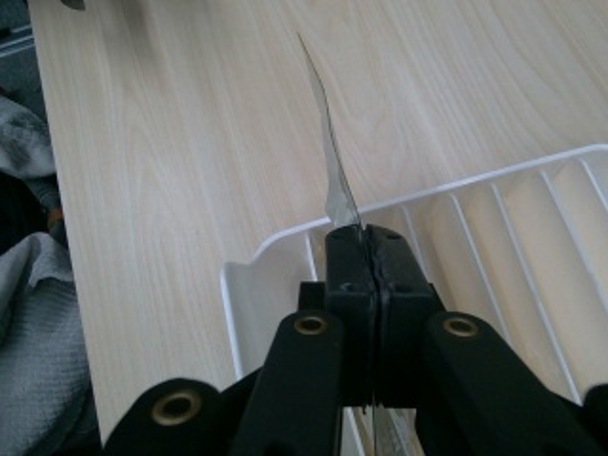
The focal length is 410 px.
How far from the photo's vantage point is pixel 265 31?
34.1 centimetres

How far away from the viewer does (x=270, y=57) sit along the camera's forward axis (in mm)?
333

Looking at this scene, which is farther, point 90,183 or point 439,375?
point 90,183

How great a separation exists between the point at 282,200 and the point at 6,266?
0.246 metres

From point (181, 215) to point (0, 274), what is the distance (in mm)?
175

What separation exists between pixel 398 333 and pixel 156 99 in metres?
0.318

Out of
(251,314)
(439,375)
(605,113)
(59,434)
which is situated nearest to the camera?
(439,375)

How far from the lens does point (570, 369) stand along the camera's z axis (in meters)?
0.237

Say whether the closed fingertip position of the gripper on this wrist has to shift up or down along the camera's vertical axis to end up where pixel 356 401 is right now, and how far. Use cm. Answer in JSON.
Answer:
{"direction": "down", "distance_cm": 2.8}

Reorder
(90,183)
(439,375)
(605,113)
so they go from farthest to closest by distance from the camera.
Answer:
(90,183) > (605,113) > (439,375)

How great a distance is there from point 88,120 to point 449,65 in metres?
0.289

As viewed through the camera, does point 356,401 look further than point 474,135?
No

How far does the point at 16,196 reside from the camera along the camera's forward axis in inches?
15.83

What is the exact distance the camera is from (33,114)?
447 millimetres

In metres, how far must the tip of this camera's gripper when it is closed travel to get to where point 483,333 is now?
0.048

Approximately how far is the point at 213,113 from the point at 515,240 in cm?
23.8

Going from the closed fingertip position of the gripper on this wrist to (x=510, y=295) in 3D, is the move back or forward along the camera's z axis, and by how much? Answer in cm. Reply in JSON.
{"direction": "forward", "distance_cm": 14.2}

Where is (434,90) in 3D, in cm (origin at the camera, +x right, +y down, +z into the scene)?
(9.8, -10.3, 30.5)

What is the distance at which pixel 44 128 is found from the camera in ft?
1.444

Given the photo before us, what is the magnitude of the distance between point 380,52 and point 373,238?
254mm

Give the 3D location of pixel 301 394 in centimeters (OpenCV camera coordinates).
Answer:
(0.0, 2.3, 5.7)

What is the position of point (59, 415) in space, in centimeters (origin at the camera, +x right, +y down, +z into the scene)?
(-20.8, 16.0, 35.8)

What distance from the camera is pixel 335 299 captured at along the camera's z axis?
79 mm

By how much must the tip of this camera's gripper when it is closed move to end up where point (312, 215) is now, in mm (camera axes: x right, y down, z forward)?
(-7, -15, 178)

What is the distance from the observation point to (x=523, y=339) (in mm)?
246

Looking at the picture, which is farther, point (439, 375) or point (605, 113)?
point (605, 113)

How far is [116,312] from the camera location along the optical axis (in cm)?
29.1
